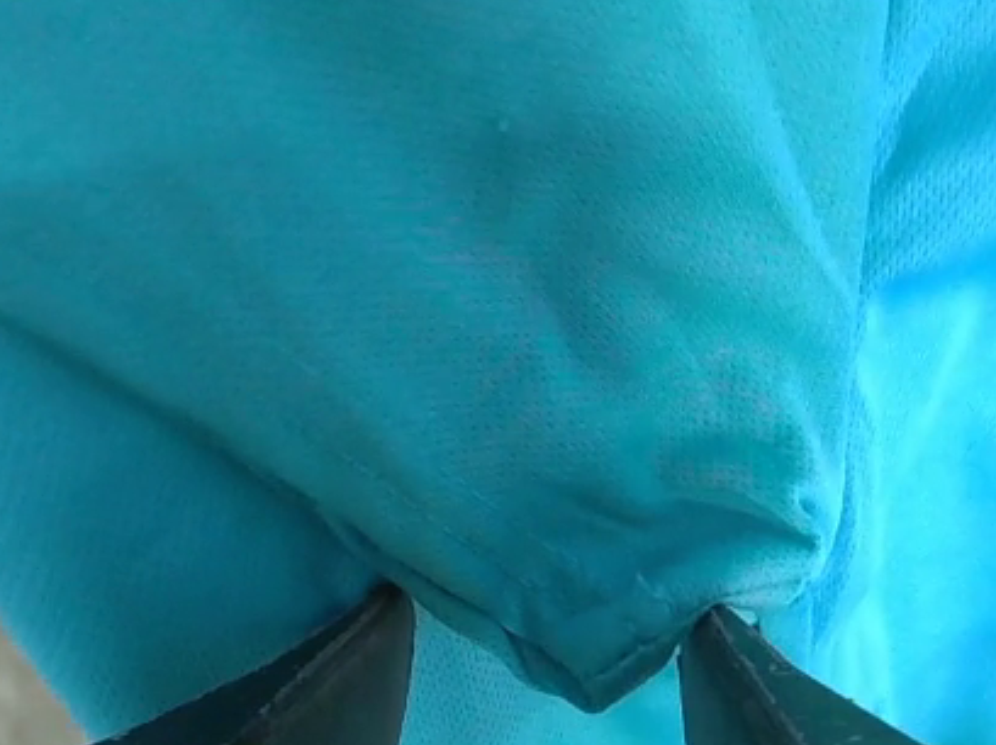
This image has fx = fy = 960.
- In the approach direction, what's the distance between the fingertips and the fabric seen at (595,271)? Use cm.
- Estimated 2.3 cm.
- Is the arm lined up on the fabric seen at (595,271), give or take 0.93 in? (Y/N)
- N
